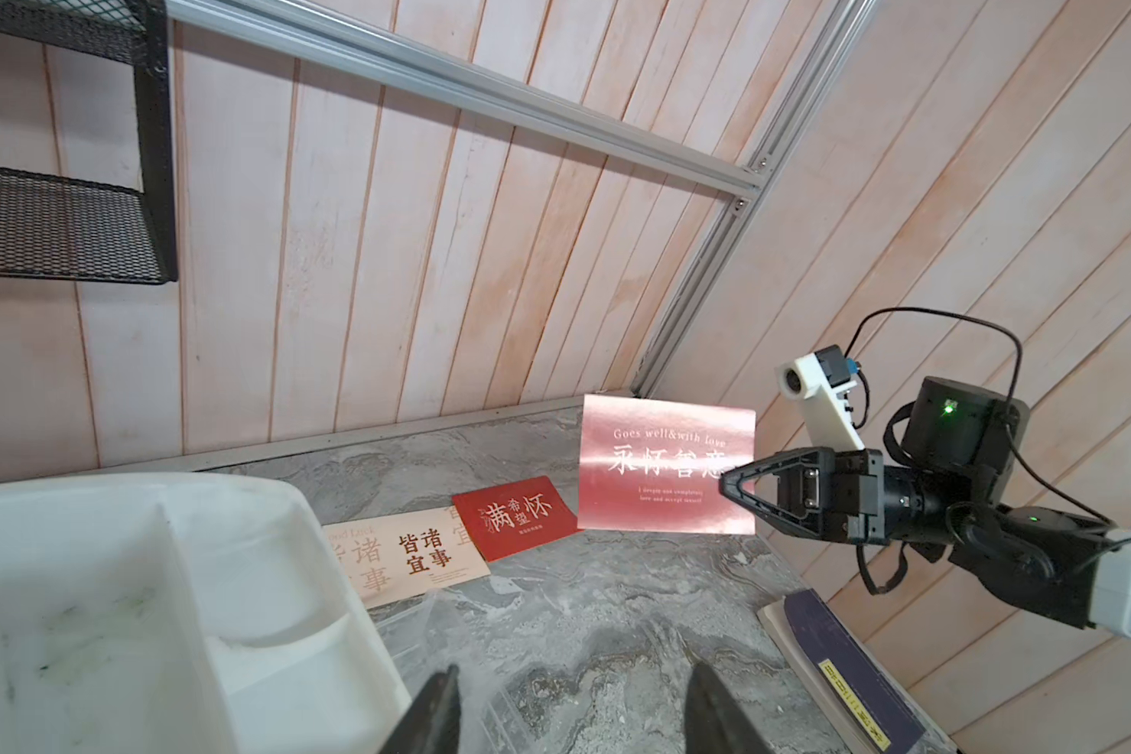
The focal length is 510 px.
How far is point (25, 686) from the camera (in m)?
0.179
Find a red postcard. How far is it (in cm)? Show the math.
Location: (657, 450)
Edges: (579, 461), (735, 467)
Size in pixels = sqrt((735 - 579)^2 + (467 - 461)^2) = 156 px
Physical size ≈ 12.3 cm
Depth = focal length * physical size / size in pixels = 510 * 12.3 / 156 = 40.2 cm
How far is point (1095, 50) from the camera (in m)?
0.525
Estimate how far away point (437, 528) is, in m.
0.537
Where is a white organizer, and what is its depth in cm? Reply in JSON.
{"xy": [121, 670], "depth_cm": 19.1}
